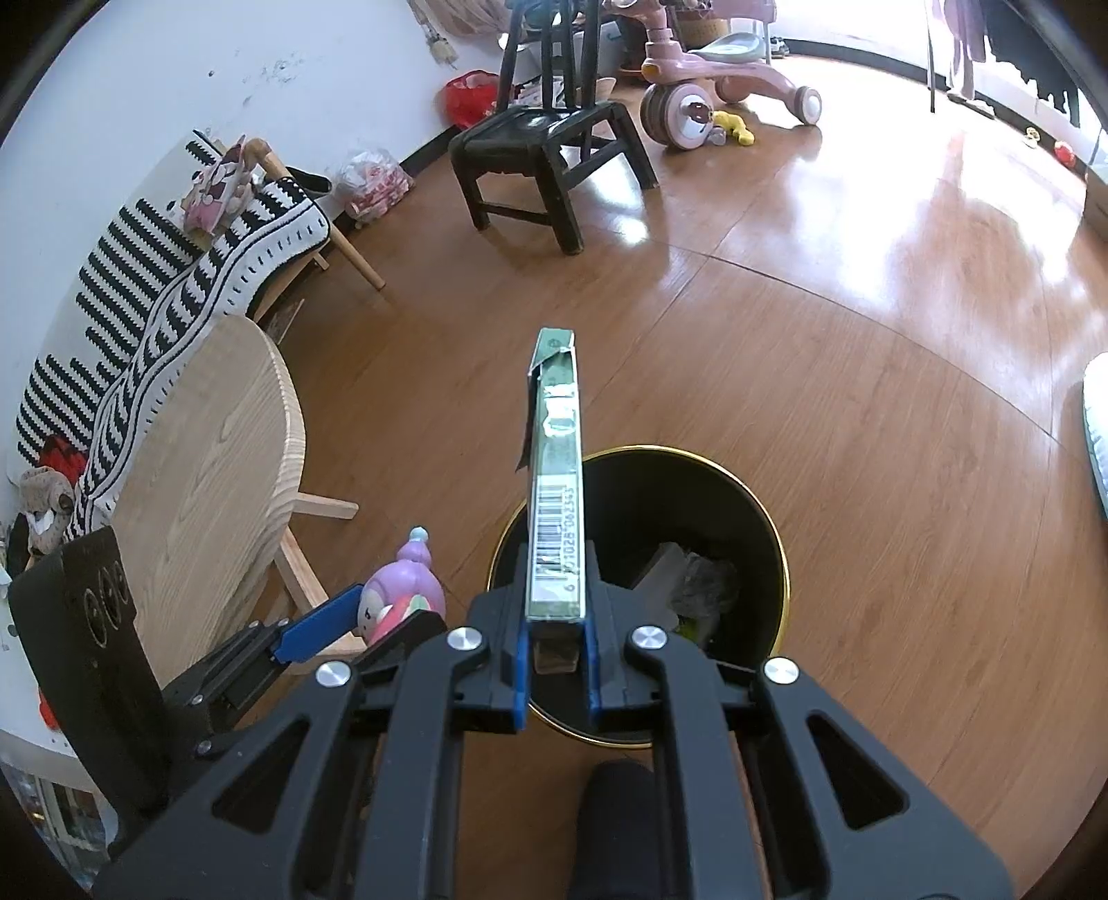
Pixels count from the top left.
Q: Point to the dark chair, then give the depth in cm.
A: column 548, row 153, 70.7 cm
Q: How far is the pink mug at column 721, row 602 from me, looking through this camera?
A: This image doesn't seem to have a pink mug in it.
